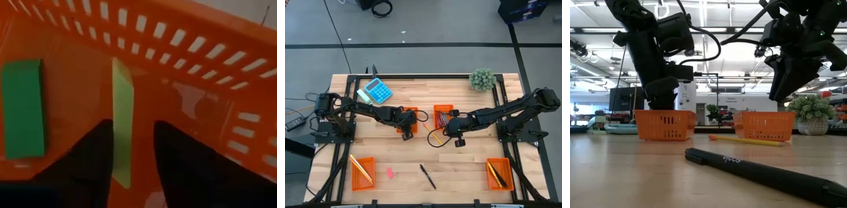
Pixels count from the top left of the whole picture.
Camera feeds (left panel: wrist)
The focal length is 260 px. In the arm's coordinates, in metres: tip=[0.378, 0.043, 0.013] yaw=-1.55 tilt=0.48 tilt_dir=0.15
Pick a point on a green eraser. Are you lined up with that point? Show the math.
Green eraser: at (22, 107)
Spot straight below the gripper: (137, 132)
Error right in the image ≈ -0.056 m
Error up in the image ≈ 0.012 m
Image right, in the arm's axes = (cos(yaw), sin(yaw)) = (cos(-1.55), sin(-1.55)) = (0.021, -1.000)
Image up, in the arm's axes = (-sin(yaw), cos(yaw)) = (1.000, 0.021)
Move = error right × image right + error up × image up = -0.056 × (0.021, -1.000) + 0.012 × (1.000, 0.021) = (0.011, 0.056) m
New position = tip + move = (0.378, 0.043) + (0.011, 0.056) = (0.389, 0.099) m
Distance to move = √(0.011² + 0.056²) = 0.057 m
Lined up (within 0.02 m)? 0.057 ≥ 0.02, so no
